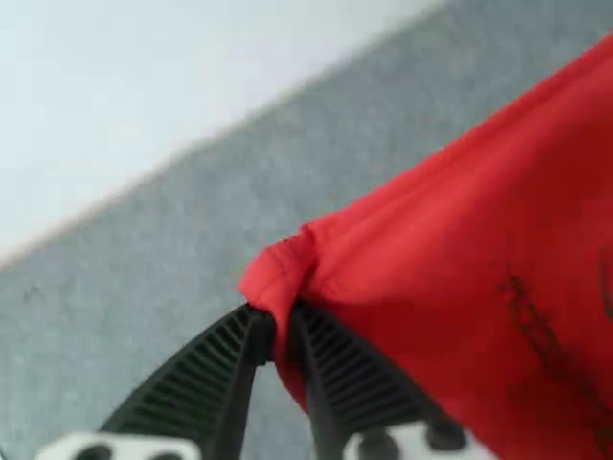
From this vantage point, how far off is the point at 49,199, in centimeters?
The point at 49,199 sits about 38.7 cm away.
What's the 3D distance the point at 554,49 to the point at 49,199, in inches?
16.3 in
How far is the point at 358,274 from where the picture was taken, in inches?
About 5.6 in from the camera.
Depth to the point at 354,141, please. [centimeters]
Its depth is about 31.4 cm.
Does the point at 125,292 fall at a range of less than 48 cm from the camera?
Yes
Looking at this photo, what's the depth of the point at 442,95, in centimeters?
Estimated at 29.9 cm.
